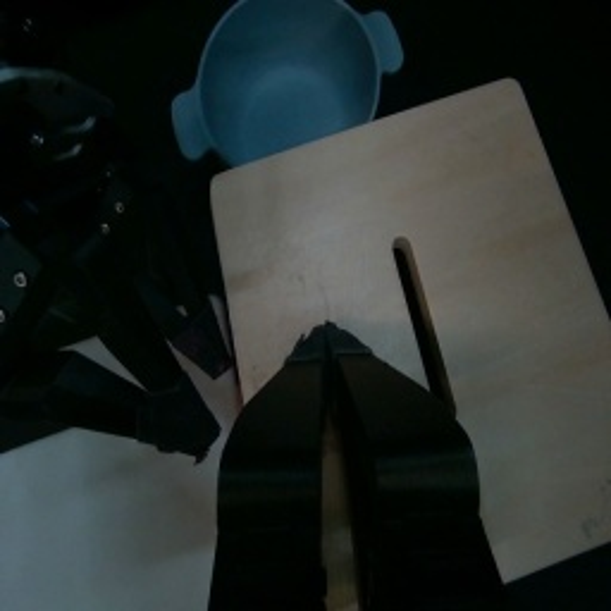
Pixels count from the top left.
Operator: If I'm looking through this camera, how far away is the spot at pixel (x=588, y=409)? [cm]
Robot: 13.6
Operator: Tell me if the spot at pixel (x=230, y=478) is nearer to the camera than 4 centimeters.
Robot: no
Operator: Out of the spot at pixel (x=270, y=507) and the spot at pixel (x=285, y=268), which one is the farther away?
Robot: spot at pixel (x=285, y=268)
Operator: Could you check which is nearer to the camera, the spot at pixel (x=399, y=399) or the spot at pixel (x=347, y=318)?
Robot: spot at pixel (x=399, y=399)
Operator: Distance of the spot at pixel (x=347, y=318) relative to the spot at pixel (x=511, y=497)? [cm]
Robot: 7.5
Operator: Need depth of the spot at pixel (x=511, y=497) from the camera. [cm]
Robot: 13.0
